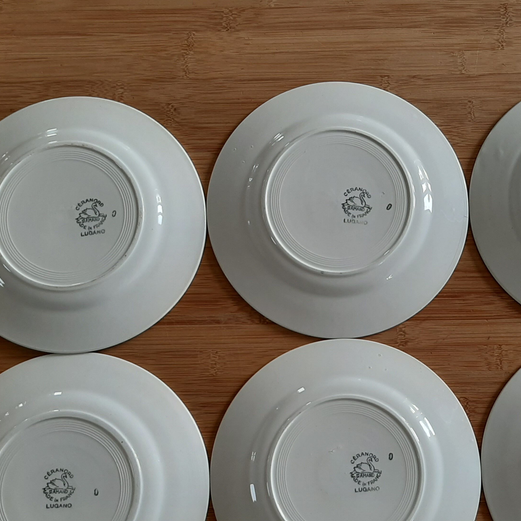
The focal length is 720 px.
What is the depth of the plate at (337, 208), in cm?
54.1
